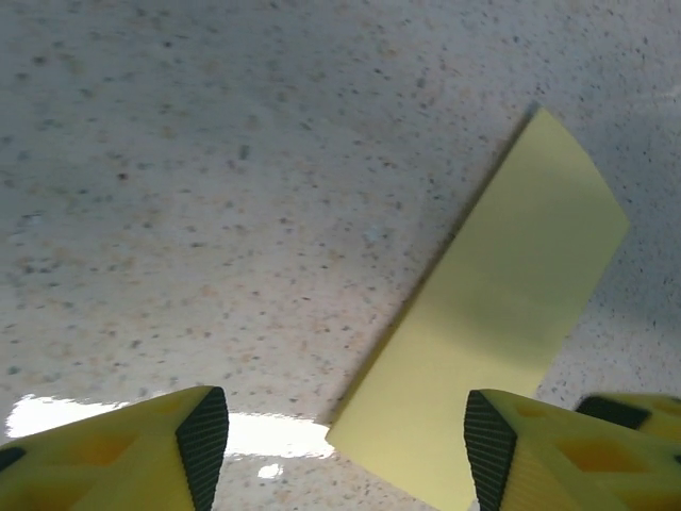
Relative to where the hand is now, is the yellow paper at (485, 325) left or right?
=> The answer is right.
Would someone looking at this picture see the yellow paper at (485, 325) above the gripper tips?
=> Yes.
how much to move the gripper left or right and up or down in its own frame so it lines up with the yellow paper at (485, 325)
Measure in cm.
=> Shift 7.4 centimetres right and 6.1 centimetres down.
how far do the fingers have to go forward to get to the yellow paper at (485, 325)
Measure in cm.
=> 11.4 centimetres or so.
